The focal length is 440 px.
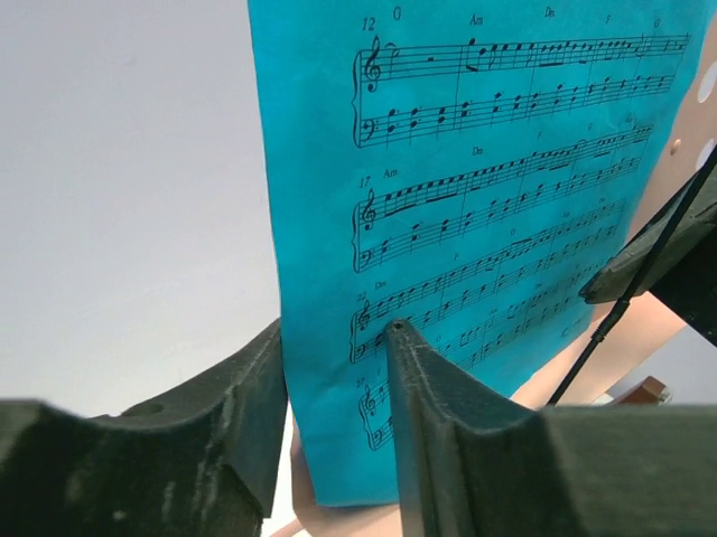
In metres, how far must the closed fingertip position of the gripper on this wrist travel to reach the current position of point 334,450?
0.04

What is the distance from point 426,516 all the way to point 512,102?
0.399 feet

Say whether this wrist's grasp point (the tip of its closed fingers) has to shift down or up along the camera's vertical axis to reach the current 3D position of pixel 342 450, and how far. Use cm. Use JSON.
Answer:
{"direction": "down", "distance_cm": 4.4}

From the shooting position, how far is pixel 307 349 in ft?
0.42

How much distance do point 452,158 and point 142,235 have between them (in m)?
0.47

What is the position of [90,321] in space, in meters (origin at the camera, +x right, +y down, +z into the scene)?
(-0.320, 0.056, 0.513)

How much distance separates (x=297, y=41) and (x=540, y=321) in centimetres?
18.1

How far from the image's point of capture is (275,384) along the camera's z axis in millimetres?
111

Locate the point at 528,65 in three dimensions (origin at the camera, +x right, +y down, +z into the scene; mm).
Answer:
(52, -65, 136)

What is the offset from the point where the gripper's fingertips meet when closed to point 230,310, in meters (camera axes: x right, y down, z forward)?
(-0.193, 0.037, 0.518)

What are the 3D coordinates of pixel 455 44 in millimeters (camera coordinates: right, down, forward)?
(25, -61, 115)

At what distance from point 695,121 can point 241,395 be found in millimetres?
292

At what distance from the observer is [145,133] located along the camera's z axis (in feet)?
1.48

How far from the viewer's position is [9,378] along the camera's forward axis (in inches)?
18.76

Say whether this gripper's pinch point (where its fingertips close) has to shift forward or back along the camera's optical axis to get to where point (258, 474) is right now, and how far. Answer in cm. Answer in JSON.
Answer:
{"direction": "back", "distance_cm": 5.6}

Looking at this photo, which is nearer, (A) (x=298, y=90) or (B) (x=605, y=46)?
(A) (x=298, y=90)

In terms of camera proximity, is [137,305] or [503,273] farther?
[137,305]

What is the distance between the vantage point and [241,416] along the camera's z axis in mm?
80

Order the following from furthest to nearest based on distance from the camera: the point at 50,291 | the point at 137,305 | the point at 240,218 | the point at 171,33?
the point at 240,218 > the point at 137,305 > the point at 50,291 > the point at 171,33

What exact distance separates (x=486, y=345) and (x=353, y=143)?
0.406 ft

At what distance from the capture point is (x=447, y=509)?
0.06m

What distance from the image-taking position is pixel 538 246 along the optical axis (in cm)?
19.0

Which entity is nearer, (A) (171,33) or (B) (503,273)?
(B) (503,273)

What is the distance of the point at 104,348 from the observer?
1.783 feet

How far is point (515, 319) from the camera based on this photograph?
0.670ft

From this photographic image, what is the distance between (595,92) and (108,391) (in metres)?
0.63

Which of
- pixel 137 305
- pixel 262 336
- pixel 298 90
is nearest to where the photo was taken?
pixel 298 90
